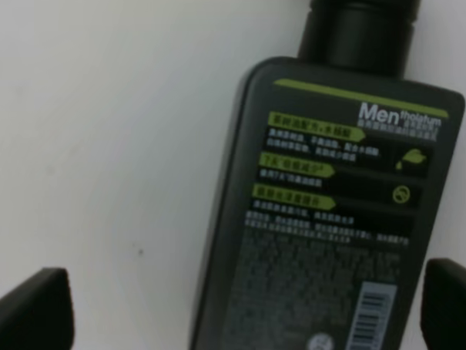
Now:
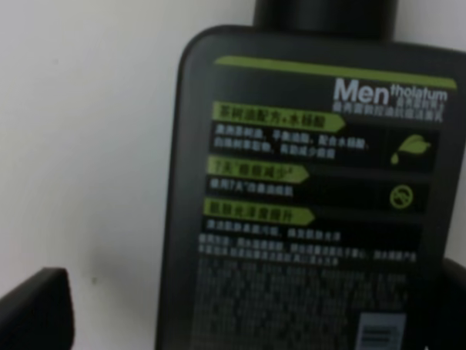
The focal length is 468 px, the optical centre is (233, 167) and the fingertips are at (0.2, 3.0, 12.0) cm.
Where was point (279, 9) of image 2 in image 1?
[323, 48]
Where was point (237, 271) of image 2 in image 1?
[273, 242]
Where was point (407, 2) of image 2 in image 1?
[416, 50]
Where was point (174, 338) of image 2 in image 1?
[217, 292]
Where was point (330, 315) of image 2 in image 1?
[340, 281]
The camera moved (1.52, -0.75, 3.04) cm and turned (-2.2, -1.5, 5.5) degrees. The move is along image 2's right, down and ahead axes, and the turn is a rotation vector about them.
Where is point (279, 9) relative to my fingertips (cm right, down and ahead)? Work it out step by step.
Match in image 1: (323, 48)
Lens distortion: small
Without the rotation = (323, 48) rotated by (2.2, 1.5, -5.5) degrees = (324, 19)
Shift in x = 324 − 279 = 45 px
Pixels from centre = 324 − 233 = 91 px
Depth = (focal length × move right − pixels from centre × move ahead) ÷ shift = (468 × 1.52 − 91 × 3.04) ÷ 45 = (711.36 − 276.64) ÷ 45 = 434.72 ÷ 45 = 9.7 cm
Right of the camera = (x − centre x) × depth ÷ focal length = (279 − 233) × 9.7 ÷ 468 = 1.0 cm
Down from the camera = (y − centre y) × depth ÷ focal length = (9 − 167) × 9.7 ÷ 468 = -3.3 cm
From the fingertips = (right, down, depth) − fingertips = (1.0, -3.3, 9.7) − (0.2, 3.0, 12.0) = (0.8, -6.3, -2.3) cm
Is that point where the fingertips would close? no
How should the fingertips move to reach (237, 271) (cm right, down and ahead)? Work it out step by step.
Match in image 1: (273, 242)
Lens distortion: small
Without the rotation = (273, 242) rotated by (2.2, 1.5, -5.5) degrees = (291, 219)
Shift in x = 291 − 237 = 54 px
Pixels from centre = 291 − 233 = 58 px
Depth = (focal length × move right − pixels from centre × move ahead) ÷ shift = (468 × 1.52 − 58 × 3.04) ÷ 54 = (711.36 − 176.32) ÷ 54 = 535.04 ÷ 54 = 9.9 cm
Right of the camera = (x − centre x) × depth ÷ focal length = (237 − 233) × 9.9 ÷ 468 = 0.1 cm
Down from the camera = (y − centre y) × depth ÷ focal length = (271 − 167) × 9.9 ÷ 468 = 2.2 cm
From the fingertips = (right, down, depth) − fingertips = (0.1, 2.2, 9.9) − (0.2, 3.0, 12.0) = (-0.1, -0.8, -2.1) cm
Is that point where the fingertips would close? maybe
